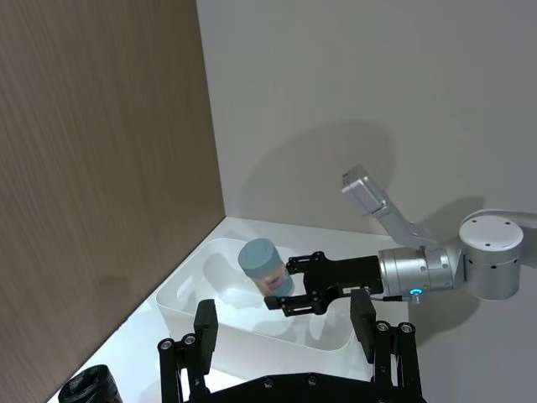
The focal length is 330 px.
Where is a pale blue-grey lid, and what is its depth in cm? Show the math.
Pixel: (260, 259)
Edge pixels: (250, 241), (267, 276)
Size in pixels = √((267 − 250)² + (276 − 241)²) = 39 px
Real size ≈ 5.0 cm
Depth = focal length × real size / size in pixels = 330 × 5.0 / 39 = 42.3 cm
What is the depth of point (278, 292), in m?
0.43
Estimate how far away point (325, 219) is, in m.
0.87
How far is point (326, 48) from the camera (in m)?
0.68
